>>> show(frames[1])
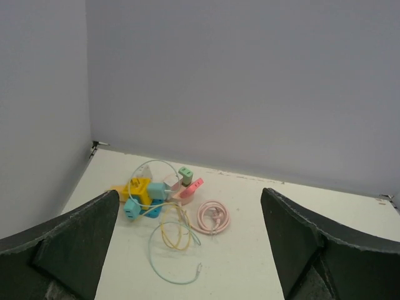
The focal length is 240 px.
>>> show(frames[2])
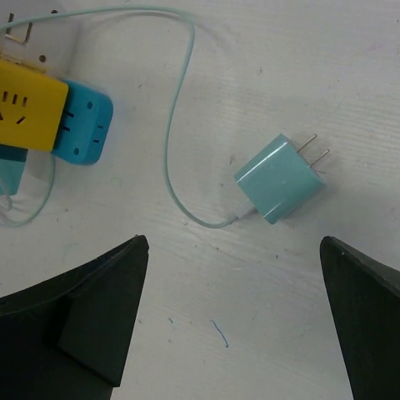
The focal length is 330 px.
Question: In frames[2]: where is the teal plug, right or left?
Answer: right

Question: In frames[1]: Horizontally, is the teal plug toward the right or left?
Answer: left

